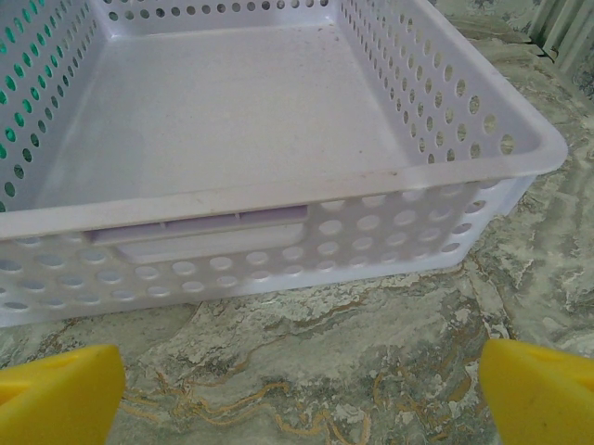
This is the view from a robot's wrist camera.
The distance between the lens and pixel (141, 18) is thirty-five centimetres.
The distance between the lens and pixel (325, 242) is fifteen centimetres.
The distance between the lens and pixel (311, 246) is fifteen centimetres.
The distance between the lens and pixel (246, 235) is fourteen centimetres.
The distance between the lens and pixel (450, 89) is twenty centimetres.
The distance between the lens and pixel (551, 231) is twenty centimetres.
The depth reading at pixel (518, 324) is seventeen centimetres.
